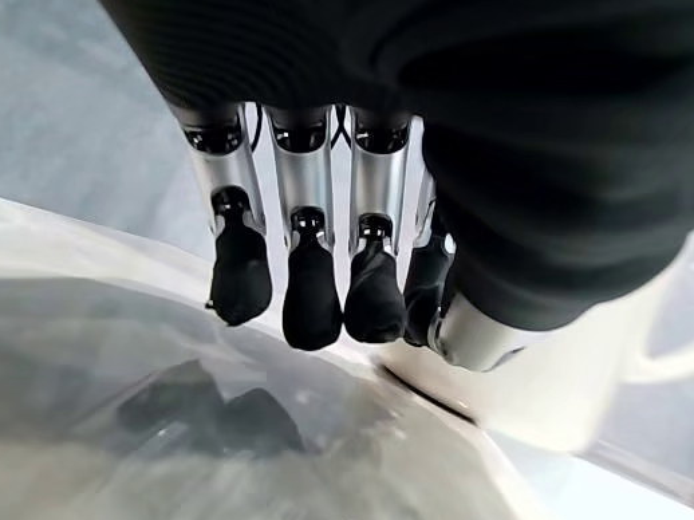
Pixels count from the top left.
> At what distance from the camera does the spot at pixel <31, 396> appear? In cm, please.
Approximately 10.3 cm.
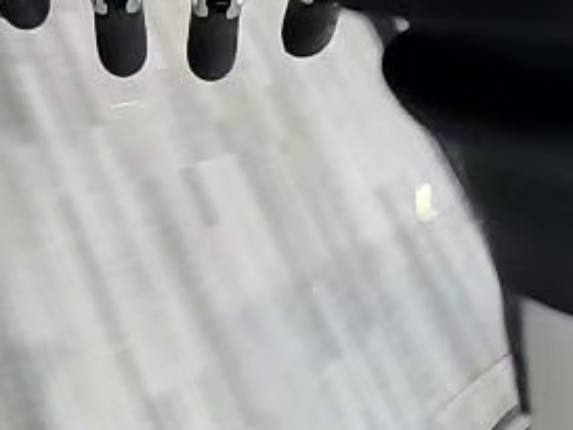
> At what distance from the camera does the spot at pixel <303, 185> appear? In cm, please.
Approximately 90.0 cm.
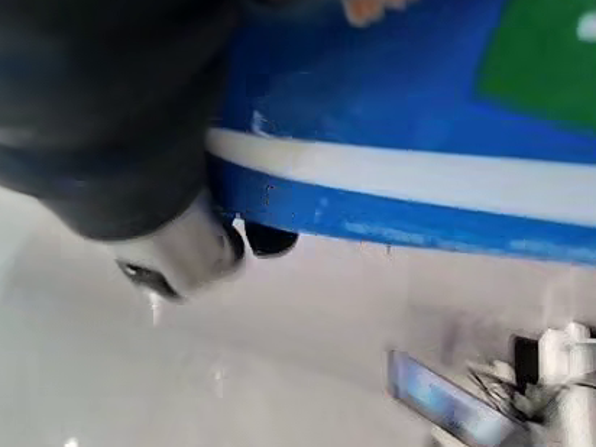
> At what distance from the camera does the spot at pixel <272, 73> appear? In cm, please.
Approximately 9.7 cm.
